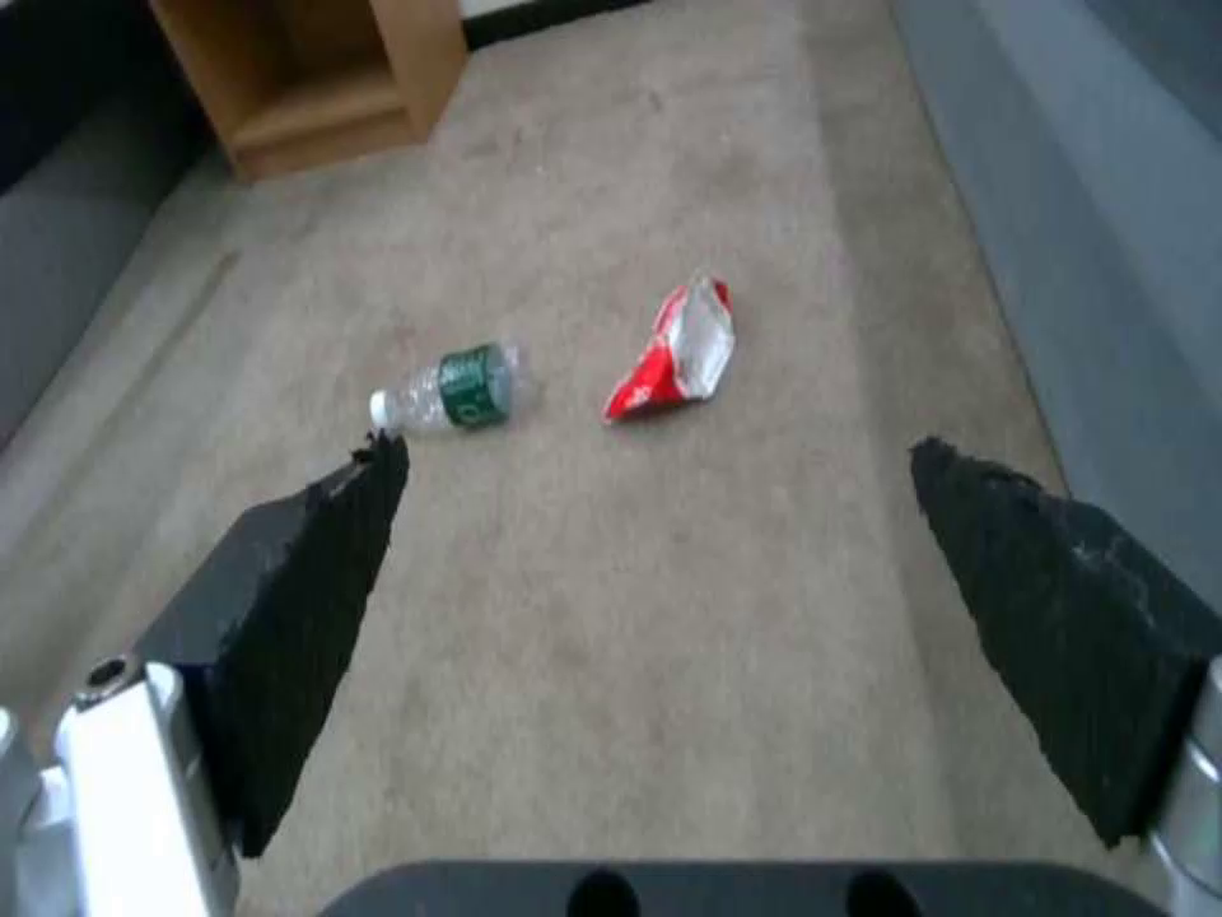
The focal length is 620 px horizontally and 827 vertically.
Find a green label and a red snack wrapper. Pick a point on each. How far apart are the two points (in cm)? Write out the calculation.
Green label: pixel (465, 386), depth: about 62.7 cm
Red snack wrapper: pixel (681, 367), depth: about 59.3 cm
Gap across the image: about 21.5 cm
Depth gap = 62.7 - 59.3 = 3.4 cm
Total distance = sqrt(gap across the image^2 + depth gap^2) = sqrt(21.5^2 + 3.4^2) = 21.8 cm
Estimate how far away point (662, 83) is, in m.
1.024
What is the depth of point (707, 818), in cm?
40.4
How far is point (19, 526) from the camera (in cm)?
75.6
